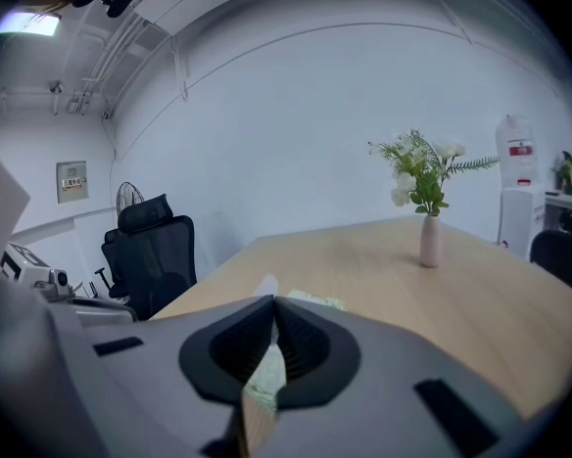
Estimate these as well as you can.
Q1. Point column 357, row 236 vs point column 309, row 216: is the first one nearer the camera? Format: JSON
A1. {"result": true}

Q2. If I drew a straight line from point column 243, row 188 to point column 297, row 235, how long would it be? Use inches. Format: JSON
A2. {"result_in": 18.1}

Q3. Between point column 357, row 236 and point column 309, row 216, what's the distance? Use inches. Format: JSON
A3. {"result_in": 12.5}

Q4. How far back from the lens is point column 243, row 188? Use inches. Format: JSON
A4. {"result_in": 35.8}

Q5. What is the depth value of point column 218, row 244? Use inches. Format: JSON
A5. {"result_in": 42.7}

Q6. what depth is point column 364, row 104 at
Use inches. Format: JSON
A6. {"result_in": 24.0}

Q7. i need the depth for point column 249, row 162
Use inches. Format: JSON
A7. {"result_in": 33.8}

